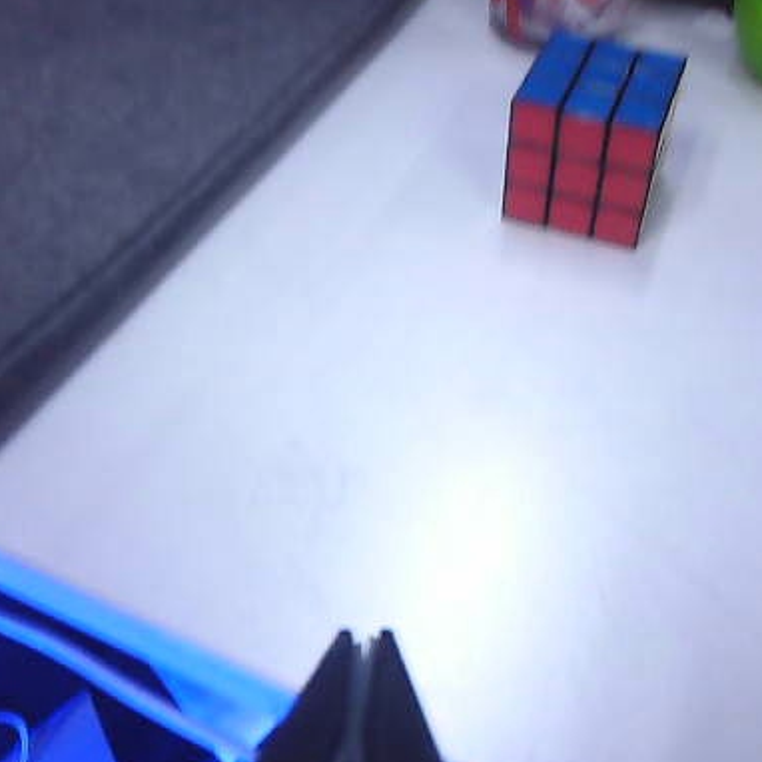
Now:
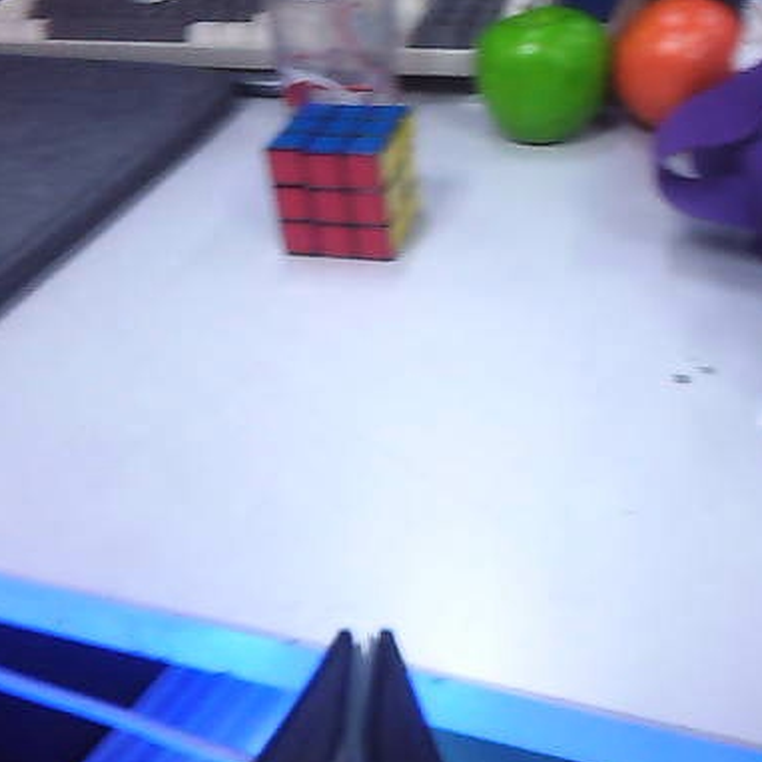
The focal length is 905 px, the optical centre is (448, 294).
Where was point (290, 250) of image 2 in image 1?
[507, 213]
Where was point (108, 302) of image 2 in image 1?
[302, 256]
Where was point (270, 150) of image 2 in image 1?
[516, 100]
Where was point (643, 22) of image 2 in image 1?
out of view
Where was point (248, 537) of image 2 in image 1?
[501, 651]
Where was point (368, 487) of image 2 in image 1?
[640, 600]
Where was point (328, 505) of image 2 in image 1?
[594, 619]
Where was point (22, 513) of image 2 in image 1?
[229, 561]
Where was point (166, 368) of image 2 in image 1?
[378, 368]
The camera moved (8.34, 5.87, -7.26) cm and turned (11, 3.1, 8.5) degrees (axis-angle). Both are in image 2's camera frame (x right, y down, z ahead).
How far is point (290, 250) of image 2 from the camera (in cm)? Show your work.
Same point in image 1: (507, 213)
Lens distortion: small
Corrected for the turn = (507, 213) rotated by (-11, -3.1, -8.5) degrees = (458, 382)
Shift in x = 458 − 290 = 168 px
Pixels from centre = 458 − 448 = 10 px
Depth = (focal length × move right − pixels from centre × move ahead) ÷ shift = (905 × 8.34 − 10 × (-7.26)) ÷ 168 = (7547.7 − (-72.6)) ÷ 168 = 7620.3 ÷ 168 = 45.4 cm
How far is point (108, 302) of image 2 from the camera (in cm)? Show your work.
Same point in image 1: (302, 256)
Lens distortion: small
Corrected for the turn = (302, 256) rotated by (-11, -3.1, -8.5) degrees = (258, 457)
Shift in y = 457 − 302 = 155 px
Pixels from centre = 457 − 294 = 163 px
Depth = (focal length × move down − pixels from centre × move ahead) ÷ shift = (905 × 5.87 − 163 × (-7.26)) ÷ 155 = (5312.35 − (-1183.38)) ÷ 155 = 6495.73 ÷ 155 = 41.9 cm
